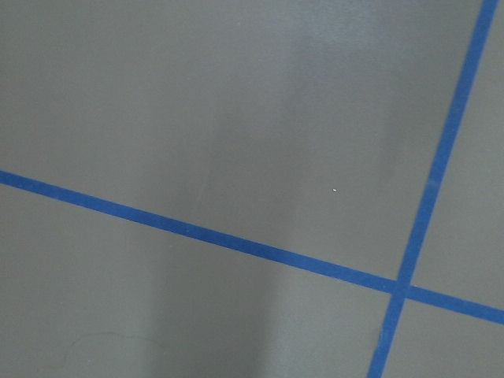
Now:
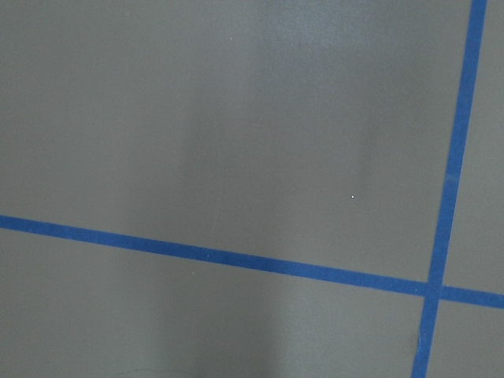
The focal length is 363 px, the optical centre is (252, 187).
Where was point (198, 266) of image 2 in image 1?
[177, 239]
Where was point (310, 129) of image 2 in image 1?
[301, 119]
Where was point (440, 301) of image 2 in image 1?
[406, 300]
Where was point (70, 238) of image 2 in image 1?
[57, 197]
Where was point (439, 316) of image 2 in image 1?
[402, 315]
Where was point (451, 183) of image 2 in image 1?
[432, 188]
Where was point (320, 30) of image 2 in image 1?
[324, 22]
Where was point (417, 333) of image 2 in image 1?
[380, 328]
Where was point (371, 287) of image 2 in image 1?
[341, 279]
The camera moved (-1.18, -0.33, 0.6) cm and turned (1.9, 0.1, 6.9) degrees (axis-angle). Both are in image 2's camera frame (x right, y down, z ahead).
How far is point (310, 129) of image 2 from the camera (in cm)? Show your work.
Match in image 1: (301, 119)
Lens distortion: small
Without the rotation = (301, 119) rotated by (-1.9, -0.1, -6.9) degrees = (292, 126)
Shift in x = 292 − 310 = -18 px
Pixels from centre = 292 − 252 = 40 px
Depth = (focal length × move right − pixels from centre × move ahead) / shift = (363 × (-1.18) − 40 × 0.6) / (-18) = (-428.34 − 24) / (-18) = -452.34 / (-18) = 25.1 cm
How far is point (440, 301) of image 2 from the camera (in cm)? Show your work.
Match in image 1: (406, 300)
Lens distortion: small
Without the rotation = (406, 300) rotated by (-1.9, -0.1, -6.9) degrees = (420, 294)
Shift in x = 420 − 440 = -20 px
Pixels from centre = 420 − 252 = 168 px
Depth = (focal length × move right − pixels from centre × move ahead) / shift = (363 × (-1.18) − 168 × 0.6) / (-20) = (-428.34 − 100.8) / (-20) = -529.14 / (-20) = 26.5 cm
